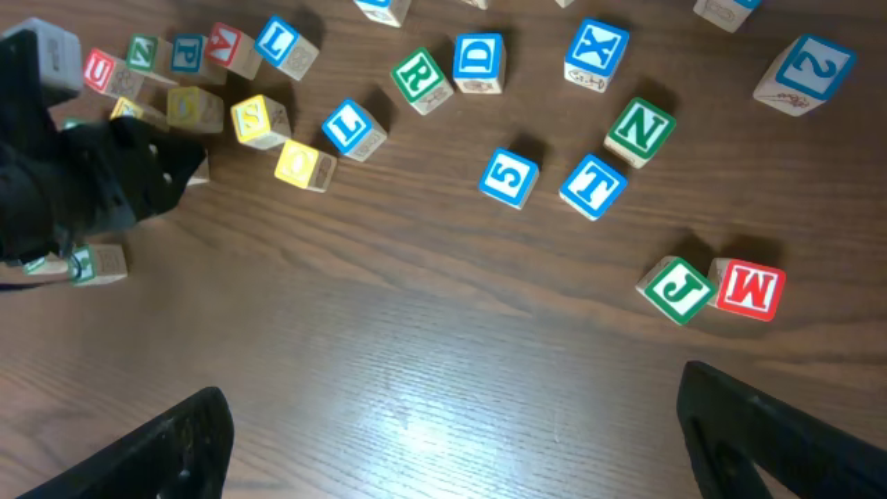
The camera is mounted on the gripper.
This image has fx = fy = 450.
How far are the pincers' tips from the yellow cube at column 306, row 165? Around 27.3 centimetres.
